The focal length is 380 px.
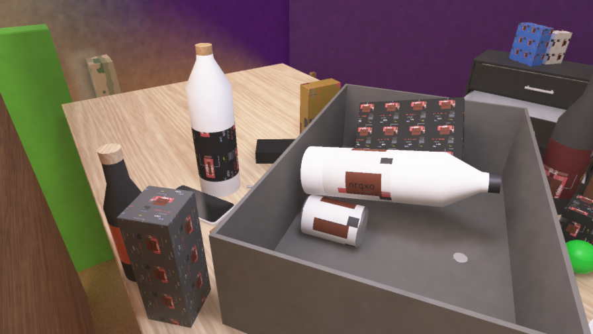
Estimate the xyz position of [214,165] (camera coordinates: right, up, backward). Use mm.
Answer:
(-169, 3, -770)

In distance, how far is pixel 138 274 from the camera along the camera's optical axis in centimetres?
50.2

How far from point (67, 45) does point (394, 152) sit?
2457 mm

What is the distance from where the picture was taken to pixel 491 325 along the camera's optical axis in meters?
0.358

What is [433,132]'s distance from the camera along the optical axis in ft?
2.462

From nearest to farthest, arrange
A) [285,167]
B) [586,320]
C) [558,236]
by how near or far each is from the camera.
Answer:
1. [586,320]
2. [558,236]
3. [285,167]

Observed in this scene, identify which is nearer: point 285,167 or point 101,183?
point 285,167

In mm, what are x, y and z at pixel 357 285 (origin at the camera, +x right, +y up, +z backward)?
(65, -127, -401)

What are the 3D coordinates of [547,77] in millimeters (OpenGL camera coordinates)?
(1238, 442, -1854)

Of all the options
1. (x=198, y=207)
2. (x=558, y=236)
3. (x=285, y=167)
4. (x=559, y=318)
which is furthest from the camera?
(x=198, y=207)

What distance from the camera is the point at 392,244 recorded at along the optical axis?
685 mm

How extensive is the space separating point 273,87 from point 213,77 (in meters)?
0.722

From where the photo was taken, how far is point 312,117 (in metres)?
0.931

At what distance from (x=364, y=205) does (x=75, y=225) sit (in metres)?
1.406

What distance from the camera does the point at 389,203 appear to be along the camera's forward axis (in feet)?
2.589

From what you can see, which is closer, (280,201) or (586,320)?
(586,320)

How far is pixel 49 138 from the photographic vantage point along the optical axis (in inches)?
56.40

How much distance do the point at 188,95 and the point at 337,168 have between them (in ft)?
1.023

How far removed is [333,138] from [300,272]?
52.3cm

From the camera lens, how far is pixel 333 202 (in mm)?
670

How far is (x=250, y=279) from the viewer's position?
1.538ft

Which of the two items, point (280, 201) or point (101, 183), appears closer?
point (280, 201)

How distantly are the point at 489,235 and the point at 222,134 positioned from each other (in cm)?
54.4
